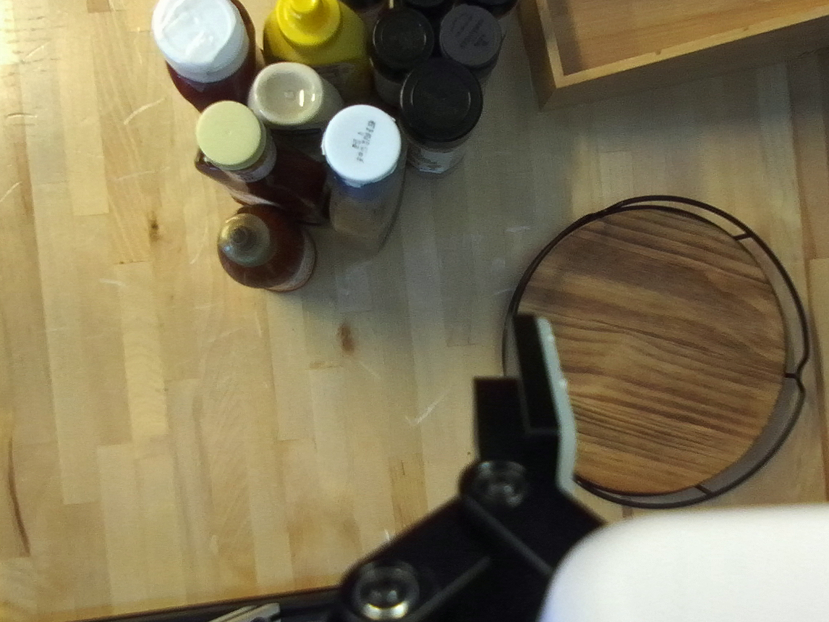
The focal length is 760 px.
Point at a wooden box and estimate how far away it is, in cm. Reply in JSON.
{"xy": [639, 19], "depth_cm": 62.3}
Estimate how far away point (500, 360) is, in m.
0.625
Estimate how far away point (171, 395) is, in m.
0.604
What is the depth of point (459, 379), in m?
0.622
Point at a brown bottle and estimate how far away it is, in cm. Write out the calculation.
Pixel: (268, 255)
Endpoints: (257, 287), (277, 209)
Span in the image = sqrt((277 - 257)^2 + (287 - 209)^2) = 81 px
Real span: about 5.1 cm
Distance from the camera = focal length * real span / span in the image = 760 * 5.1 / 81 = 47.9 cm
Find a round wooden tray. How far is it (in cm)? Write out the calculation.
Pixel: (649, 288)
Endpoints: (614, 207), (721, 491)
Span in the image = sqrt((721 - 614)^2 + (491 - 207)^2) = 303 px
Real span: about 24.8 cm
Distance from the camera = focal length * real span / span in the image = 760 * 24.8 / 303 = 62.2 cm
